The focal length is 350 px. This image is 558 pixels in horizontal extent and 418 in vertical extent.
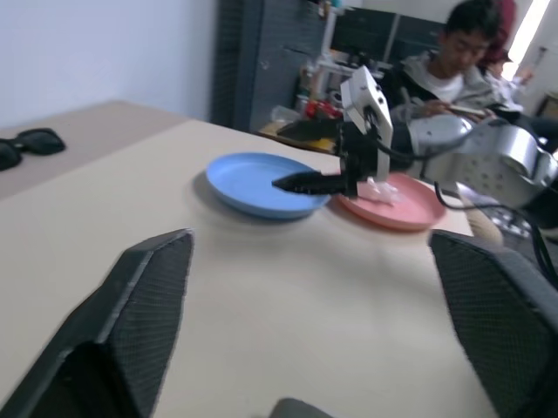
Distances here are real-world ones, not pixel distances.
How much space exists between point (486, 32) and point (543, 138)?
0.991 metres

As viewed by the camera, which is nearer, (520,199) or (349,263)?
(520,199)

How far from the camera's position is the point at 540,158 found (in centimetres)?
32.4

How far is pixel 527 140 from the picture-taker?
1.063 ft

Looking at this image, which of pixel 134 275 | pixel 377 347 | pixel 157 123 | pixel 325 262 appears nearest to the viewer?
pixel 134 275

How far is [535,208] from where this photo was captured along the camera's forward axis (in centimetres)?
33.1

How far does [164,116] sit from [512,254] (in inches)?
32.54

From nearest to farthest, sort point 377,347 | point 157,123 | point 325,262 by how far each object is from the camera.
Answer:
point 377,347, point 325,262, point 157,123

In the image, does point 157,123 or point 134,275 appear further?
point 157,123

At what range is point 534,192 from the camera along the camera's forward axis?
1.052ft

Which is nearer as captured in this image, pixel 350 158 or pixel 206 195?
pixel 350 158

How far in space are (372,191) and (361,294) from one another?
230 millimetres

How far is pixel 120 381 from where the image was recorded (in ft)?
0.198

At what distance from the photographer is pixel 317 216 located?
504 mm

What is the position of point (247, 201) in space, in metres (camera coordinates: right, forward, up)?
(-0.048, 0.496, 0.012)

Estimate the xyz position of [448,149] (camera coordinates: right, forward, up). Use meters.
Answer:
(0.164, 0.337, 0.060)

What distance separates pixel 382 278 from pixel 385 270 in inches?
0.72

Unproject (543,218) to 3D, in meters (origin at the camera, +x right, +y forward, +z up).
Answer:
(0.256, 0.333, -0.008)

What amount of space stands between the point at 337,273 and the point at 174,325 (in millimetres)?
332

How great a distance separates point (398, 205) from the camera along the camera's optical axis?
1.895 ft

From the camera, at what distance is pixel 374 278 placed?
404 mm

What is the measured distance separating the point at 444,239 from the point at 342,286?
0.295 meters

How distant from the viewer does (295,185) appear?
356 millimetres
